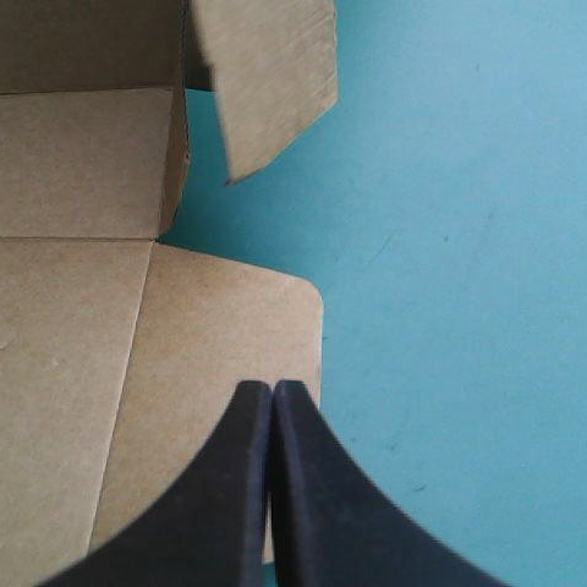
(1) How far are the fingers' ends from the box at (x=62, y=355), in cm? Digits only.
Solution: 21.0
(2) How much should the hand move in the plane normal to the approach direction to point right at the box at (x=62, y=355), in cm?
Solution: 10.3 left, then 7.7 down
